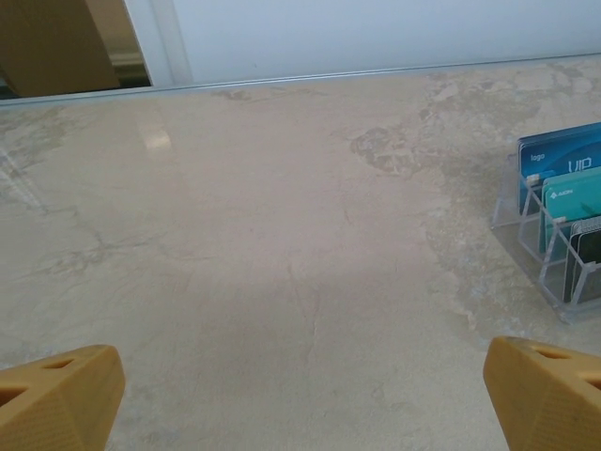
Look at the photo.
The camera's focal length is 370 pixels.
Question: Is the card holder at (587, 291) positioned to the left or right of the gripper in this frame? Return JSON.
Answer: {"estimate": "right"}

Question: how much distance between gripper fingers and the pocketed credit card at (560, 152)
[cm] Return JSON.
Answer: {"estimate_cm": 29.4}

Question: What's the remaining forward stroke to the card holder at (587, 291), in cm? Return JSON.
Answer: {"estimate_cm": 14.4}

